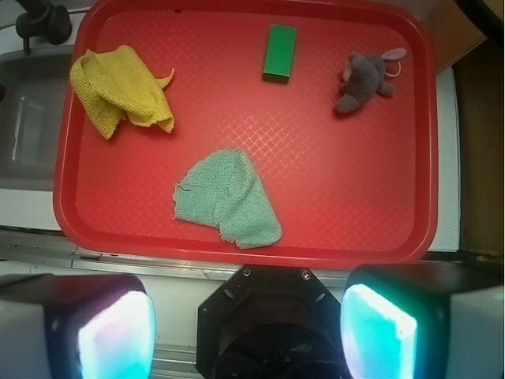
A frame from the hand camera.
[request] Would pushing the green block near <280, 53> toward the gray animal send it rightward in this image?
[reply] Yes.
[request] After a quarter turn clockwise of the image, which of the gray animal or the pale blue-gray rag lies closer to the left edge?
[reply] The pale blue-gray rag.
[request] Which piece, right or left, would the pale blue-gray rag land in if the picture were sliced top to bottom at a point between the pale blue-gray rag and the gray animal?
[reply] Left.
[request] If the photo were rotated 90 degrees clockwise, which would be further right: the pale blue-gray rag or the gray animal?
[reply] The gray animal.
